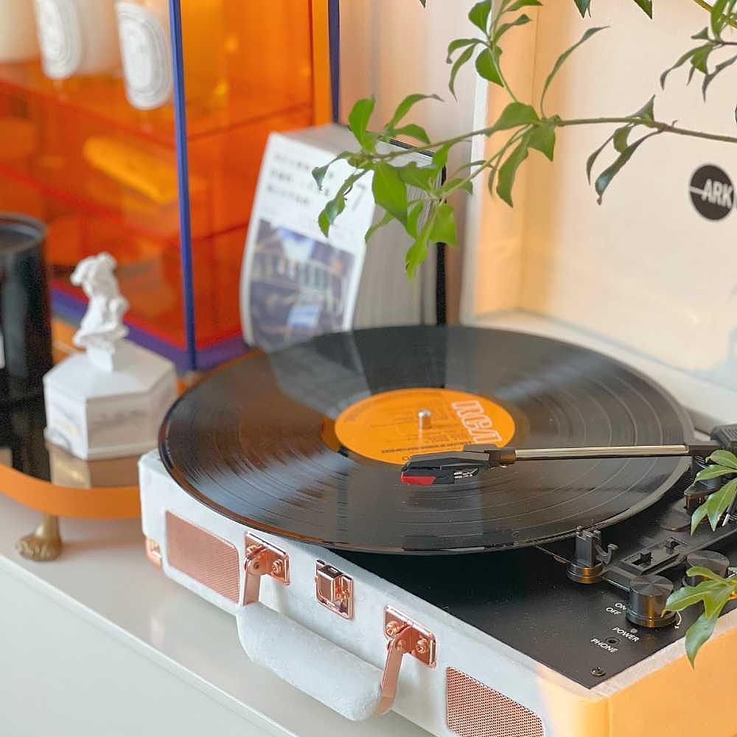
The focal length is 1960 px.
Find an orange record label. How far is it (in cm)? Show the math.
Location: (421, 423)
Edges: (336, 429), (511, 417)
Apparent span = sqrt((511 - 336)^2 + (429 - 417)^2) = 175 px
Physical span: about 10.0 cm
Distance = focal length * physical span / apparent span = 1960 * 10.0 / 175 = 112.0 cm
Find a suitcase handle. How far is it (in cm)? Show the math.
Location: (318, 651)
Edges: (243, 598), (393, 699)
Apparent span = sqrt((393 - 243)^2 + (699 - 598)^2) = 181 px
Physical span: about 9.1 cm
Distance = focal length * physical span / apparent span = 1960 * 9.1 / 181 = 98.5 cm
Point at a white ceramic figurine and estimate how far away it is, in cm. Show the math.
Location: (107, 378)
Edges: (104, 253), (108, 458)
Apparent span = sqrt((108 - 104)^2 + (458 - 253)^2) = 205 px
Physical span: about 12.6 cm
Distance = focal length * physical span / apparent span = 1960 * 12.6 / 205 = 120.5 cm
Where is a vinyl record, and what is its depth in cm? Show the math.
Location: (367, 426)
Edges: (161, 441), (691, 433)
Apparent span = sqrt((691 - 161)^2 + (441 - 433)^2) = 530 px
Physical span: about 29.5 cm
Distance = focal length * physical span / apparent span = 1960 * 29.5 / 530 = 109.1 cm
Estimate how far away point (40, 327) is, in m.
1.282
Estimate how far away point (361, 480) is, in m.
1.040
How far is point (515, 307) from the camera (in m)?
1.296
